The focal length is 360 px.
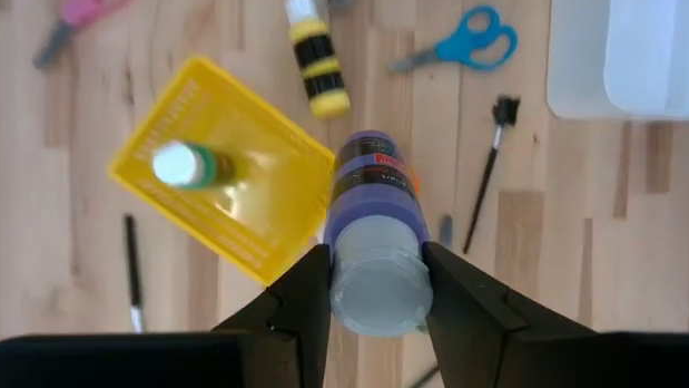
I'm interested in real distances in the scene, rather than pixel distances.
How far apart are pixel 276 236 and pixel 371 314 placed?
250mm

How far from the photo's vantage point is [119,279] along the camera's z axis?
0.324 m

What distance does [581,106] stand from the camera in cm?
30.5

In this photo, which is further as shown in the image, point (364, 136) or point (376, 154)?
point (364, 136)

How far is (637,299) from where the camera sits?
0.359m

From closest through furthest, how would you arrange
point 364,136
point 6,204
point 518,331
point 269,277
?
point 518,331 → point 364,136 → point 269,277 → point 6,204

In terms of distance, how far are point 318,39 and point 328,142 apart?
0.087 metres

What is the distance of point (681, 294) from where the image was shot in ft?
1.186

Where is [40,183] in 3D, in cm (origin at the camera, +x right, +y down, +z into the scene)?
(-26.9, -0.9, 31.7)

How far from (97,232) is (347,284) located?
0.323 meters

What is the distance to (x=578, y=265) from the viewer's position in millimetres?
353

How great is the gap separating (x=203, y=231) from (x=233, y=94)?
11.2cm

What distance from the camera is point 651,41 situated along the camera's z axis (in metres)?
0.346

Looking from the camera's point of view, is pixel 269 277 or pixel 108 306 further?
pixel 108 306

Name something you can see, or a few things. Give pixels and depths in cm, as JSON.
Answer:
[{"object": "green bottle", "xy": [185, 166], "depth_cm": 22.6}, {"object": "purple paint bottle", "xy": [372, 207], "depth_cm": 10.5}]

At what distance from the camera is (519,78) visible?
0.342 metres

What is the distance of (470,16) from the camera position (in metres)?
0.334

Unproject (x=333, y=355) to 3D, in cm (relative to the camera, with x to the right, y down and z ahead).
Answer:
(-1.1, 15.3, 34.0)
